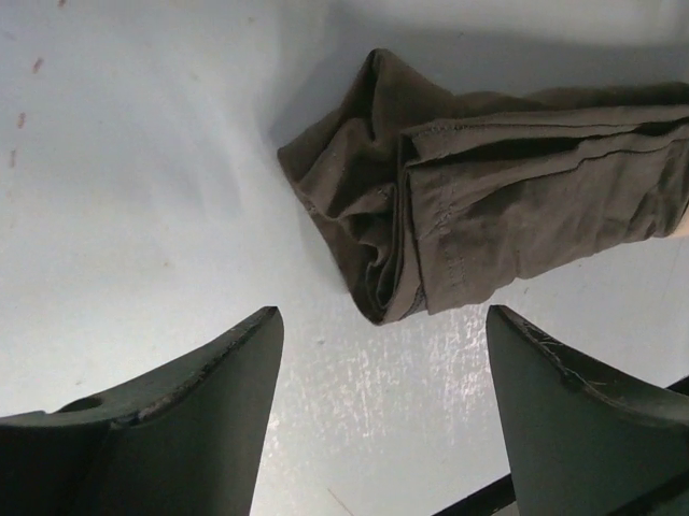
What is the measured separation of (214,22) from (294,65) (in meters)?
0.03

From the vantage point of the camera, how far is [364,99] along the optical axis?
6.28 inches

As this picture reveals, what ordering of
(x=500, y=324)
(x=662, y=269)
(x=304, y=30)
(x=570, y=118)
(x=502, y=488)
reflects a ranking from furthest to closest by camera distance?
(x=502, y=488)
(x=662, y=269)
(x=570, y=118)
(x=304, y=30)
(x=500, y=324)

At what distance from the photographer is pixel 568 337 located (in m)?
0.28

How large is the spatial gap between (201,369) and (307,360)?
11.5cm

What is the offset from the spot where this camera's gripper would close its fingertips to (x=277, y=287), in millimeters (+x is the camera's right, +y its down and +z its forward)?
(-39, -8, 38)

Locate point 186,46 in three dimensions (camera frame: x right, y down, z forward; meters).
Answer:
(-0.046, -0.062, 0.141)

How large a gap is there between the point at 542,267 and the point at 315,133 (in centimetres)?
12.5

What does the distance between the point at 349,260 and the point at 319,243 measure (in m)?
0.01

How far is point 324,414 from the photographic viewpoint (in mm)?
225

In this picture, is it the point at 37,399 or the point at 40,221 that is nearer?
the point at 40,221

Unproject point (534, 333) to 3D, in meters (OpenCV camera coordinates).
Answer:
(0.048, 0.019, 0.112)

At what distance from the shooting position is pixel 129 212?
0.15 metres

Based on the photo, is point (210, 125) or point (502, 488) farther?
point (502, 488)

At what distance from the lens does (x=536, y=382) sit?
9.6 centimetres

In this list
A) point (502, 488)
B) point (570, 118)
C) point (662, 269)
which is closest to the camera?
point (570, 118)

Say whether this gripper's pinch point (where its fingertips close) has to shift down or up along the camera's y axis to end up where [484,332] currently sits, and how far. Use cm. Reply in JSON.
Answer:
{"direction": "down", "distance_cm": 2.2}

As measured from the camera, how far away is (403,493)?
0.28m

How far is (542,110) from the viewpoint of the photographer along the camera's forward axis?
0.612 feet

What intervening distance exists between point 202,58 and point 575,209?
16.6 centimetres

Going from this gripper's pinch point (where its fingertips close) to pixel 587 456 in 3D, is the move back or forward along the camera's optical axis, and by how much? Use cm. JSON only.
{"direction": "back", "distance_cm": 7.8}

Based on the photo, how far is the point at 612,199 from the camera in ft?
0.71

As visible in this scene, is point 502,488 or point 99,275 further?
point 502,488

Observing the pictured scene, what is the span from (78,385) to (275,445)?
0.09 meters

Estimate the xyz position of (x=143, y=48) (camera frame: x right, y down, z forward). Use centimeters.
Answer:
(-5.7, -6.0, 13.7)

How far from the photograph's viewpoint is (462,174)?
0.16m

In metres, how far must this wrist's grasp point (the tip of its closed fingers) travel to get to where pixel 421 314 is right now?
0.08
